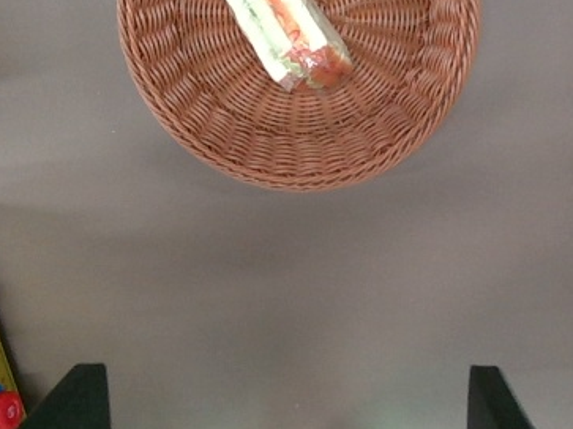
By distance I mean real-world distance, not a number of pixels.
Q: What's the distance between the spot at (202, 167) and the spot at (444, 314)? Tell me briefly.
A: Straight line: 11.5 inches.
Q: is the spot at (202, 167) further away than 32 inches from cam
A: No.
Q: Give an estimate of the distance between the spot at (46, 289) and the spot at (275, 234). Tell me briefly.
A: ~9.9 inches
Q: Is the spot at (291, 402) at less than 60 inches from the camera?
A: Yes.
